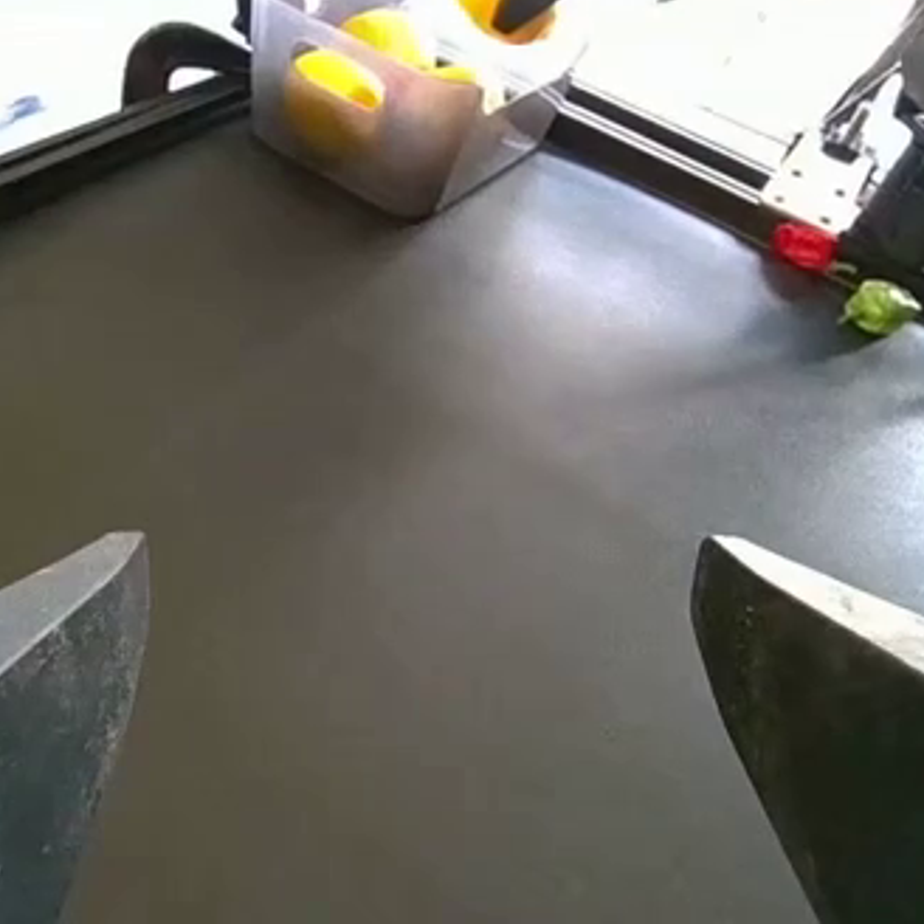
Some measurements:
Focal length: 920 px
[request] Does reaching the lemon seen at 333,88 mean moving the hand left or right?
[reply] left
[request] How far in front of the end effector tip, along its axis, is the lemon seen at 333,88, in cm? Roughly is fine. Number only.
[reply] 40
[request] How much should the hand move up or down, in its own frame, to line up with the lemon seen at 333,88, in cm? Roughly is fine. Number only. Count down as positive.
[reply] -6
